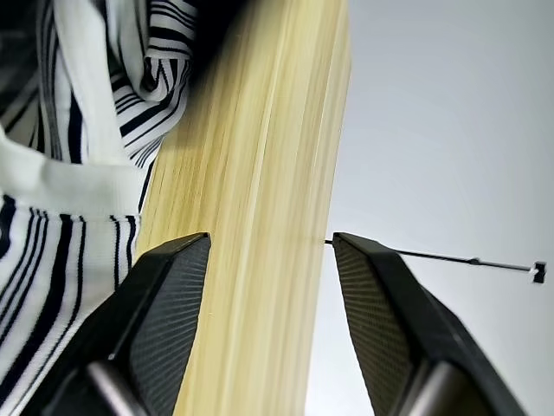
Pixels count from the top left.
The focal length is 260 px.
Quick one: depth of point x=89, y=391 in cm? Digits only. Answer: 5.2
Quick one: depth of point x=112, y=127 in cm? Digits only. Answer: 10.4
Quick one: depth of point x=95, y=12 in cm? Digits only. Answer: 8.8
